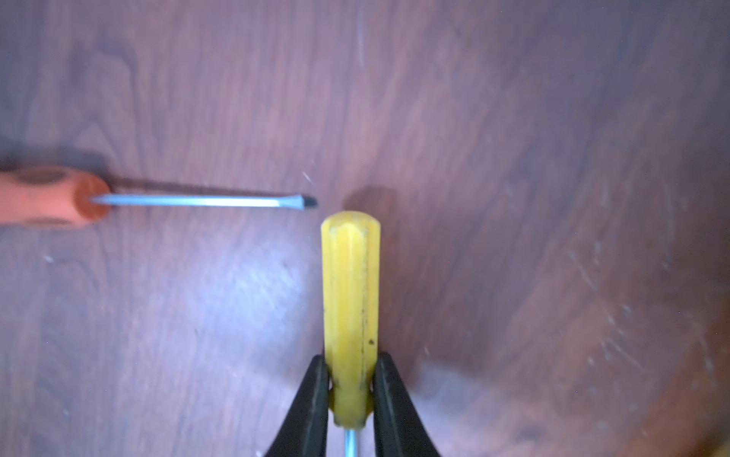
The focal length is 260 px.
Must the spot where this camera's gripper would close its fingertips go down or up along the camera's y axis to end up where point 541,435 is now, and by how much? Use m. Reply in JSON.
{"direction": "down", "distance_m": 0.025}

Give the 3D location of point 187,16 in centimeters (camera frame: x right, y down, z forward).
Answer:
(-5.0, -5.9, 7.8)

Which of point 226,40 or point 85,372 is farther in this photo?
point 85,372

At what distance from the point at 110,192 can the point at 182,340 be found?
0.186 ft

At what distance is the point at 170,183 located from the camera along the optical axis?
0.088 m

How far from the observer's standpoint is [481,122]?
0.079 metres

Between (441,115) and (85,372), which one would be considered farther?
(85,372)

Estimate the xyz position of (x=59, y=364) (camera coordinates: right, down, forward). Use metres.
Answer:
(-0.121, 0.054, 0.105)

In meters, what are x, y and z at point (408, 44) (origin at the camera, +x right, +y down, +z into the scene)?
(0.017, -0.050, 0.076)

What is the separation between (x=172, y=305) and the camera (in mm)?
97

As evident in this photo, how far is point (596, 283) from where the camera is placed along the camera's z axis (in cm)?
8.6

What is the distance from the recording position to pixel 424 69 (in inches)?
3.02

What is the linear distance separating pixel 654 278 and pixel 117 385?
20.3 cm

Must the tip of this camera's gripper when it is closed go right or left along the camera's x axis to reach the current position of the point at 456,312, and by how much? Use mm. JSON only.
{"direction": "right", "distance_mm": 36}

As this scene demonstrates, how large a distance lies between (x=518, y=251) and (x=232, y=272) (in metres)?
0.100

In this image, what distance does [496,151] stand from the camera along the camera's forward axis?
80mm

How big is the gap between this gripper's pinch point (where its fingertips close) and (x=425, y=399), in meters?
0.030

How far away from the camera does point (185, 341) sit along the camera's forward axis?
3.92 inches

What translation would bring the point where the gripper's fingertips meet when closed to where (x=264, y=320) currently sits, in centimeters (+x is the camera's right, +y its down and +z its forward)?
(-3.4, -1.7, 0.1)

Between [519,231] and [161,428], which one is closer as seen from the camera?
[519,231]

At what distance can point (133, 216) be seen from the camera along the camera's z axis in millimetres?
91

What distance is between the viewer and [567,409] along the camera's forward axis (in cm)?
9.5

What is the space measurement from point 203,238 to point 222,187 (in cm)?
1.9

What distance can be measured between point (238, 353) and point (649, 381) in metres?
0.150

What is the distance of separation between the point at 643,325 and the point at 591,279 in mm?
25
